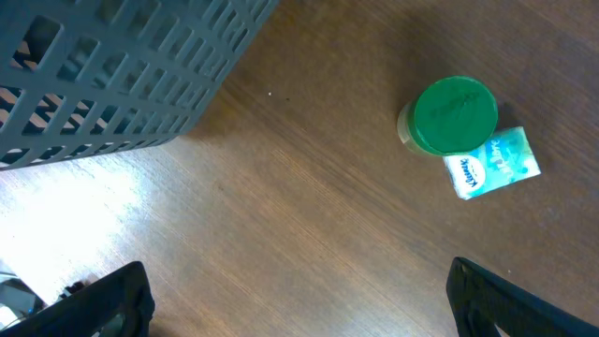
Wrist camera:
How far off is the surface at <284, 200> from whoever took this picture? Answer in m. around 0.364 m
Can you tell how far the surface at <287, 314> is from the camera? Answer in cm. around 36.9 cm
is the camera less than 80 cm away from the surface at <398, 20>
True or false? true
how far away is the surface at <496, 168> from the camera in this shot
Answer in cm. around 29.8 cm
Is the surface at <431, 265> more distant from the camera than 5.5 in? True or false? true
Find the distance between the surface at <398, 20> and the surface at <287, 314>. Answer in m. around 0.366 m
